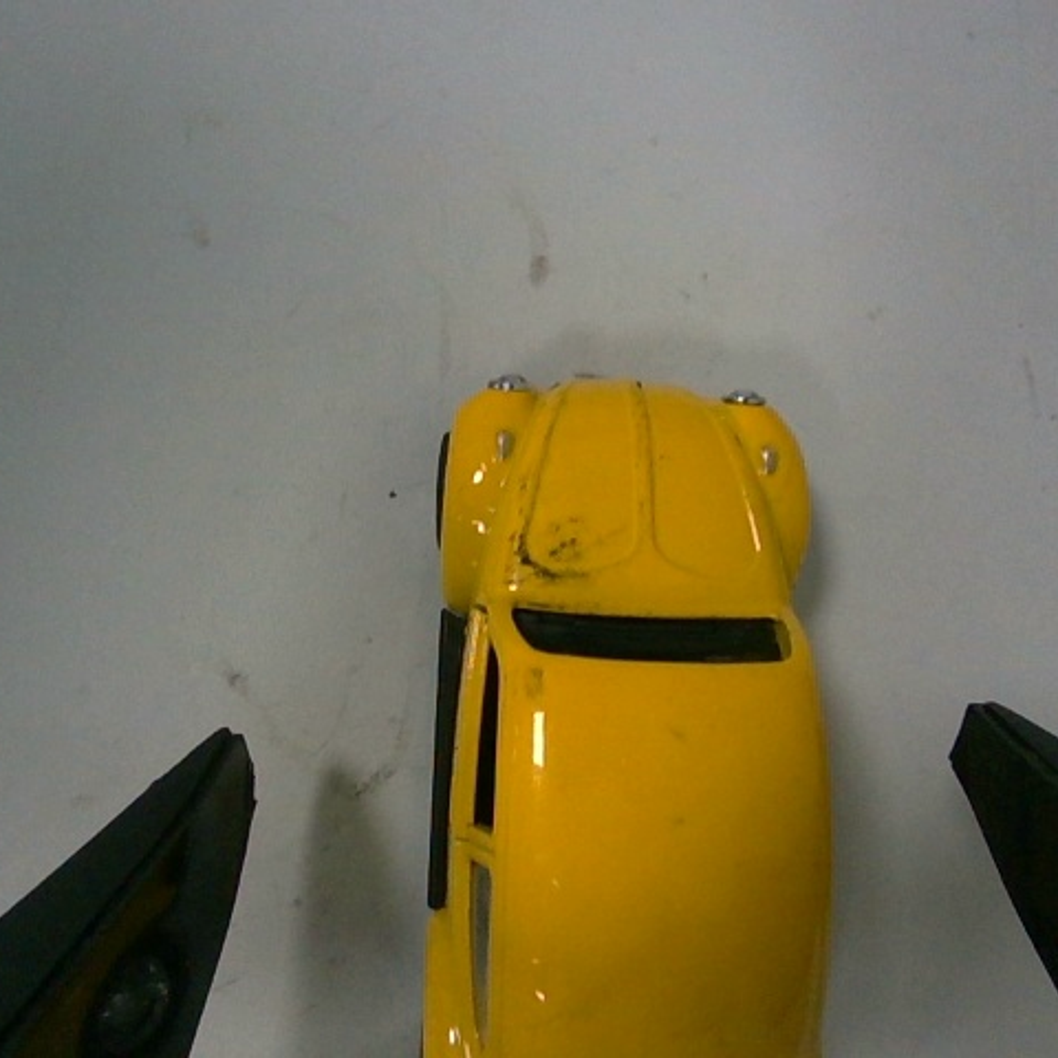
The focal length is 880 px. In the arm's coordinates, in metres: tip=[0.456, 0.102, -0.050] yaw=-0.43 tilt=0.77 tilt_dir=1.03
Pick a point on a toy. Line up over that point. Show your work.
Toy: pixel (638, 728)
Where the gripper would land: (565, 736)
Gap right in the image ≈ 0.005 m
Gap up in the image ≈ 0.000 m
Image right, in the arm's axes = (cos(yaw), sin(yaw)) = (cos(-0.43), sin(-0.43)) = (0.909, -0.417)
Image up, in the arm's axes = (-sin(yaw), cos(yaw)) = (0.417, 0.909)
Move = gap right × image right + gap up × image up = 0.005 × (0.909, -0.417) + 0.000 × (0.417, 0.909) = (0.005, -0.002) m
Target = tip + move = (0.456, 0.102) + (0.005, -0.002) = (0.461, 0.100) m
Distance to move = √(0.005² + (-0.002)²) = 0.005 m
Lined up before the move (within 0.02 m)? 0.005 < 0.02, so yes
